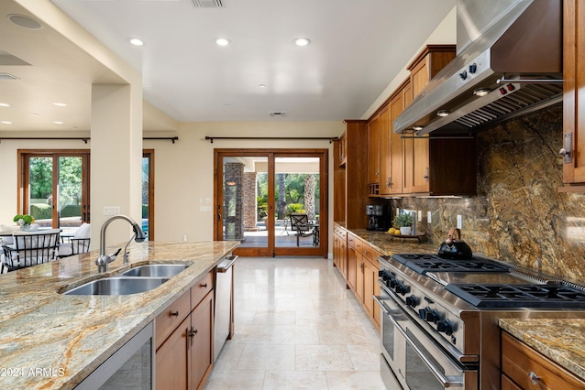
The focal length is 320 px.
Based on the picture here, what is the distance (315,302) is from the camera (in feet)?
13.5

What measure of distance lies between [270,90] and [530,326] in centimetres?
441

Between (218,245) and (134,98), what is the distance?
2345 mm

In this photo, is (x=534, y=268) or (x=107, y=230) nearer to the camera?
(x=534, y=268)

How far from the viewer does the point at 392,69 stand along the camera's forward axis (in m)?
3.99

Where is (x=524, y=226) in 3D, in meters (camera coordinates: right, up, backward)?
(1.41, -0.19, -1.97)

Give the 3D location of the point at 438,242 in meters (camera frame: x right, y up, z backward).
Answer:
(1.44, -0.47, -3.19)

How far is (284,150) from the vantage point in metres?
6.96

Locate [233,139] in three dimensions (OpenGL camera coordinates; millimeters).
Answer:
(-1274, 1194, -6951)

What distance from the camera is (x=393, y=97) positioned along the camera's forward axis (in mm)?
3600

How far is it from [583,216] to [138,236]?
233cm

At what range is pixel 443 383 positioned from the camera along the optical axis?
4.50ft

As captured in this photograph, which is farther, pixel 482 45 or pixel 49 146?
pixel 49 146

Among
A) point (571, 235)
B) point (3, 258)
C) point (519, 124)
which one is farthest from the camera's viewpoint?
point (3, 258)

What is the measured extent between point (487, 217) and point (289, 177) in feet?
16.3

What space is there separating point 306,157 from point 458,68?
541 centimetres

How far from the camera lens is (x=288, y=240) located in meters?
7.06

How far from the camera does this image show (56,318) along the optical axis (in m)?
1.16

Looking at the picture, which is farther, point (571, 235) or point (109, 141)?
point (109, 141)

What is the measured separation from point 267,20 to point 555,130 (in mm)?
2385

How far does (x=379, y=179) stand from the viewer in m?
4.21

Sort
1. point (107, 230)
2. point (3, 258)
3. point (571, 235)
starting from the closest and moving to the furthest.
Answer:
point (571, 235), point (107, 230), point (3, 258)

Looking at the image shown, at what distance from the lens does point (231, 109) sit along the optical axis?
5978mm
